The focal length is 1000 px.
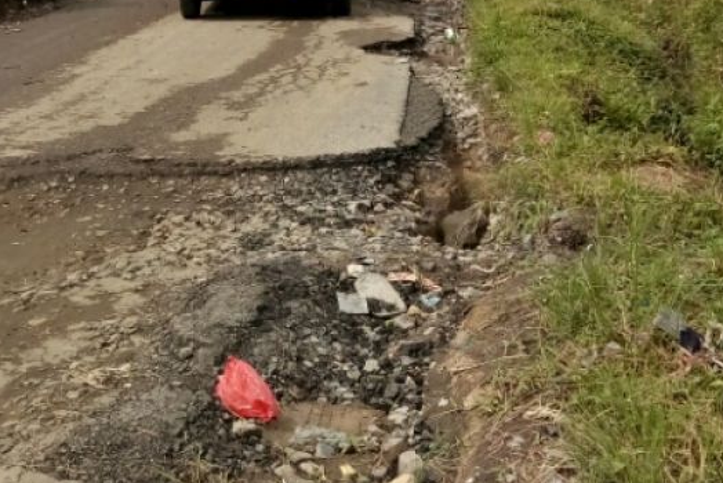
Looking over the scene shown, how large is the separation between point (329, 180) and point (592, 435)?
2620 millimetres

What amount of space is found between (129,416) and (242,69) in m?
4.70

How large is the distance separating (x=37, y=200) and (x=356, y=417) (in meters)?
2.21

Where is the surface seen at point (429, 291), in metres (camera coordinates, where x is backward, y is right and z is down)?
(-4.14, 0.27, 0.20)

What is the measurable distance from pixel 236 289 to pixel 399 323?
64cm

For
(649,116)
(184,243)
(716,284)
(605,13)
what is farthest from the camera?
(605,13)

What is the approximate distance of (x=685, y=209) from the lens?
4504 mm

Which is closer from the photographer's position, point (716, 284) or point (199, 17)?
point (716, 284)

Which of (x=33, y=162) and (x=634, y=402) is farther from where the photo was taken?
(x=33, y=162)

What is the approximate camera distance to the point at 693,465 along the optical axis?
262 cm

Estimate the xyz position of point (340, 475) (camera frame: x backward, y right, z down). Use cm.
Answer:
(-302, -7, 68)

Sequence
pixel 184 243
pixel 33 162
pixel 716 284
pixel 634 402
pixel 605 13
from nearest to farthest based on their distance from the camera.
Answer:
pixel 634 402
pixel 716 284
pixel 184 243
pixel 33 162
pixel 605 13

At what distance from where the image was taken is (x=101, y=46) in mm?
8296

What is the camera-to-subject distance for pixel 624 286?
11.6 feet

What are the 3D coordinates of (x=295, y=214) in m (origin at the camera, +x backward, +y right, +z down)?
(-4.72, -0.32, -0.13)

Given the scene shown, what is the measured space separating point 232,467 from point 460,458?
0.66m

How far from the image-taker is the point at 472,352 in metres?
3.60

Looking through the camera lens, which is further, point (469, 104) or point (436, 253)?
point (469, 104)

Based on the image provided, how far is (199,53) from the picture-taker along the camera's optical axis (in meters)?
7.96

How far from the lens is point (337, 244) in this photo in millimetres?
4446

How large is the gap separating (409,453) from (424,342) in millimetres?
735

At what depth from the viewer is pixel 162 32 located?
8.95m

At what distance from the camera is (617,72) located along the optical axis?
7.19 meters
